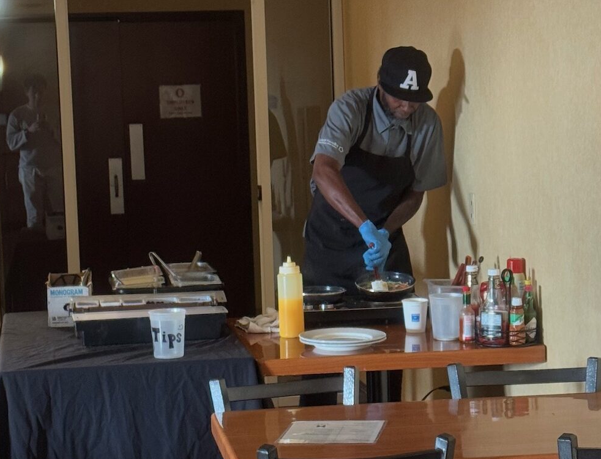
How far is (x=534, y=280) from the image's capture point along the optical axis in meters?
3.20

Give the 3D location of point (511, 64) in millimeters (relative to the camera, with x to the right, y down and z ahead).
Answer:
(661, -518, 3305)

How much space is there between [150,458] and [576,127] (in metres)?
1.46

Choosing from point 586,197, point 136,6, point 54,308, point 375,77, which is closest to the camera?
point 586,197

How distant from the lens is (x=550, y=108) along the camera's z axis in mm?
2980

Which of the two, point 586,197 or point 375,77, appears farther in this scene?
point 375,77

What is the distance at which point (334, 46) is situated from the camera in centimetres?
556

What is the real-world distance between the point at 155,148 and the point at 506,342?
160 inches

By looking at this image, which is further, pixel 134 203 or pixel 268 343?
pixel 134 203

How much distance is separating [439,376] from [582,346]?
147 cm

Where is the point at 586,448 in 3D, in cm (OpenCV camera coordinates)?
(50, 38, 183)

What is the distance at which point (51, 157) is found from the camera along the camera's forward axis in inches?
208

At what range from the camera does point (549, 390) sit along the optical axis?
3133 mm

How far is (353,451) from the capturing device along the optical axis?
2.07 metres

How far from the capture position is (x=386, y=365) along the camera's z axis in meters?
2.90

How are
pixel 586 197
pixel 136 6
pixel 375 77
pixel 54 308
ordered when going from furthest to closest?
pixel 136 6 → pixel 375 77 → pixel 54 308 → pixel 586 197

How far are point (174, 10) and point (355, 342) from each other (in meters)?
4.18

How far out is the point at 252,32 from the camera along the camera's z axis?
561 centimetres

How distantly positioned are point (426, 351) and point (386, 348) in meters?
0.12

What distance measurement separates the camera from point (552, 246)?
9.90ft

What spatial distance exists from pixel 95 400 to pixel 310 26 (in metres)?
3.14

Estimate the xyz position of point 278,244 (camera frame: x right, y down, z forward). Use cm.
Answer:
(-11, 8, 557)

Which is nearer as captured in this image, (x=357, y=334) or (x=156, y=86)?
(x=357, y=334)
